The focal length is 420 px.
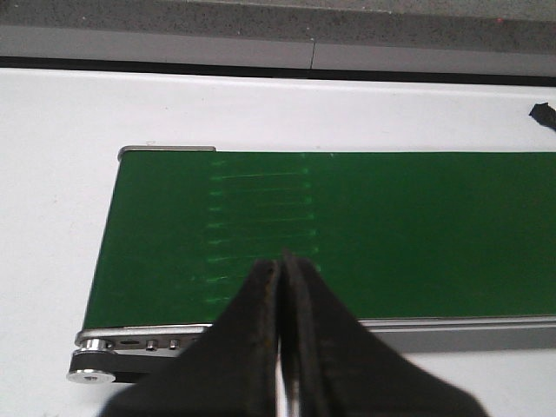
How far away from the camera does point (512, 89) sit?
54.7 cm

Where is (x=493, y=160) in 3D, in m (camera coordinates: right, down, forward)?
(0.188, -0.025, 0.376)

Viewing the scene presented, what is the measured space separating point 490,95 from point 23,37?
1.837ft

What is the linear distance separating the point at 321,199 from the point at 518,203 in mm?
160

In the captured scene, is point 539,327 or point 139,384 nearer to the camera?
point 139,384

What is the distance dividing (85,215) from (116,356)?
0.170 metres

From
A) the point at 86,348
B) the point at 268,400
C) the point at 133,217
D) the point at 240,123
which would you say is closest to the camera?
the point at 268,400

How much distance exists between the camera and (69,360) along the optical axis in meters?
0.315

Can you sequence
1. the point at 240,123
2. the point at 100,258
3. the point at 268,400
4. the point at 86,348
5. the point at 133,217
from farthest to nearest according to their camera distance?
the point at 240,123, the point at 133,217, the point at 100,258, the point at 86,348, the point at 268,400

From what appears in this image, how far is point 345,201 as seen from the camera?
0.338m

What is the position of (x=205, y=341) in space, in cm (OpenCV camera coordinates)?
(-1.3, 2.6, 7.4)

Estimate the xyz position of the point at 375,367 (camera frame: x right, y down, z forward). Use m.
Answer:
(0.015, 0.027, 0.066)

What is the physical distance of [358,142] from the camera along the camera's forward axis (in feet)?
1.560

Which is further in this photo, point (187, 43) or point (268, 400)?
point (187, 43)

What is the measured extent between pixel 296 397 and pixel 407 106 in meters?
0.483

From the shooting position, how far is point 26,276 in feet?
1.152

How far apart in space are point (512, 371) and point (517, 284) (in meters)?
0.080

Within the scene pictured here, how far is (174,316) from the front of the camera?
0.272m

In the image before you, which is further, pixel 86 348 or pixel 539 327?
pixel 539 327

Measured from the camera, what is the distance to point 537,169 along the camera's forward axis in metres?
0.372

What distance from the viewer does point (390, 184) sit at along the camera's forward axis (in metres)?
0.351

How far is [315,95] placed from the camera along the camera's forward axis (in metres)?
0.520

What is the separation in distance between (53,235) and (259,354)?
36.2 cm
